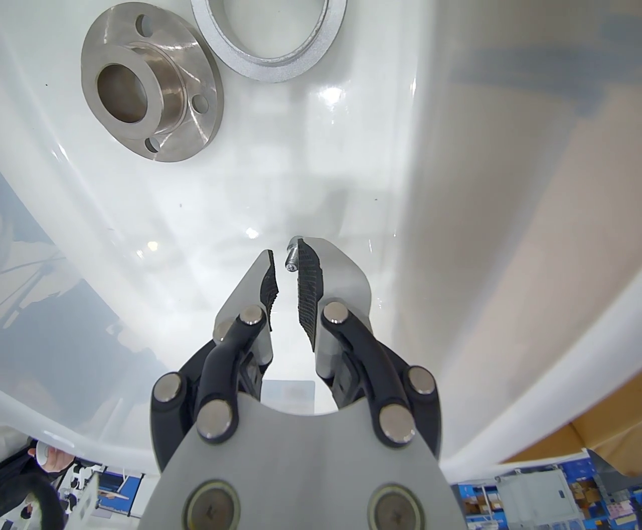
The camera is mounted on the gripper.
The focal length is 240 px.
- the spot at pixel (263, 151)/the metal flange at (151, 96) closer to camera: metal flange at (151, 96)
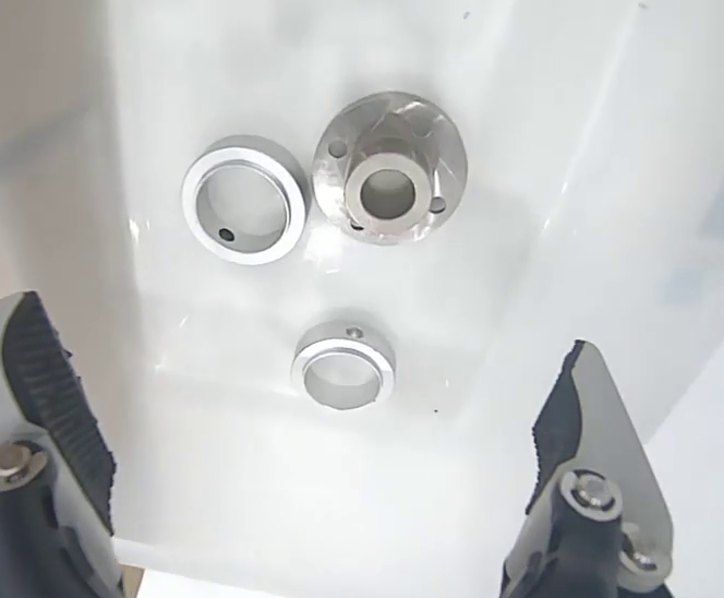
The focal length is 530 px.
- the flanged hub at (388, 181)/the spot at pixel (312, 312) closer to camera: flanged hub at (388, 181)
